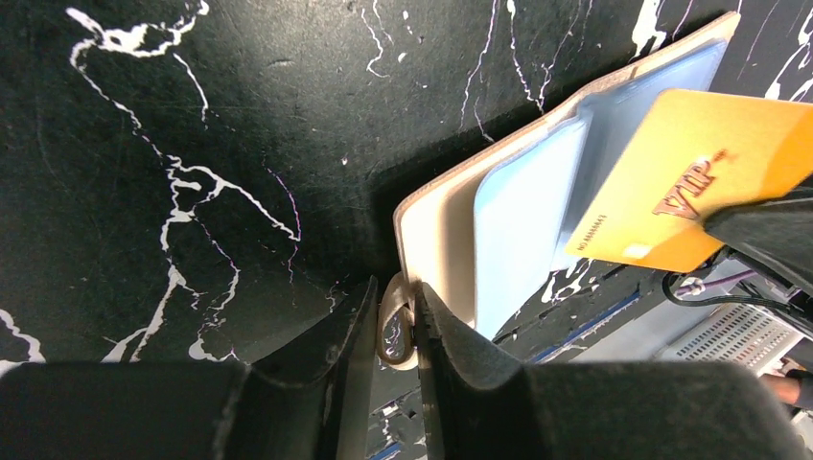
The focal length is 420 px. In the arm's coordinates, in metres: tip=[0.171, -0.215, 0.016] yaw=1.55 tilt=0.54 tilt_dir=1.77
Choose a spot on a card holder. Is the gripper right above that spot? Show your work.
Card holder: pixel (537, 191)
Spot straight below the gripper: (392, 283)
Offset right in the picture ≈ 0.055 m
Offset up in the picture ≈ 0.025 m
Picture right, in the arm's axes = (cos(yaw), sin(yaw)) = (cos(1.55), sin(1.55)) = (0.021, 1.000)
Picture up, in the arm's axes = (-sin(yaw), cos(yaw)) = (-1.000, 0.021)
Move = offset right × picture right + offset up × picture up = 0.055 × (0.021, 1.000) + 0.025 × (-1.000, 0.021) = (-0.024, 0.056) m
Target = tip + move = (0.171, -0.215) + (-0.024, 0.056) = (0.147, -0.159) m
Distance to move = √((-0.024)² + 0.056²) = 0.061 m
Lined up (within 0.02 m)? 0.061 ≥ 0.02, so no
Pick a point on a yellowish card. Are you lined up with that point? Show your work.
Yellowish card: pixel (718, 153)
Spot straight below the gripper: (392, 283)
Offset right in the picture ≈ 0.093 m
Offset up in the picture ≈ 0.047 m
Picture right, in the arm's axes = (cos(yaw), sin(yaw)) = (cos(1.55), sin(1.55)) = (0.021, 1.000)
Picture up, in the arm's axes = (-sin(yaw), cos(yaw)) = (-1.000, 0.021)
Move = offset right × picture right + offset up × picture up = 0.093 × (0.021, 1.000) + 0.047 × (-1.000, 0.021) = (-0.045, 0.094) m
Target = tip + move = (0.171, -0.215) + (-0.045, 0.094) = (0.126, -0.121) m
Distance to move = √((-0.045)² + 0.094²) = 0.104 m
Lined up (within 0.02 m)? 0.104 ≥ 0.02, so no
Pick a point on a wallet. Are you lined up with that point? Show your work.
Wallet: pixel (483, 224)
Spot straight below the gripper: (392, 283)
Offset right in the picture ≈ 0.030 m
Offset up in the picture ≈ 0.023 m
Picture right, in the arm's axes = (cos(yaw), sin(yaw)) = (cos(1.55), sin(1.55)) = (0.021, 1.000)
Picture up, in the arm's axes = (-sin(yaw), cos(yaw)) = (-1.000, 0.021)
Move = offset right × picture right + offset up × picture up = 0.030 × (0.021, 1.000) + 0.023 × (-1.000, 0.021) = (-0.022, 0.030) m
Target = tip + move = (0.171, -0.215) + (-0.022, 0.030) = (0.149, -0.185) m
Distance to move = √((-0.022)² + 0.030²) = 0.037 m
Lined up (within 0.02 m)? 0.037 ≥ 0.02, so no
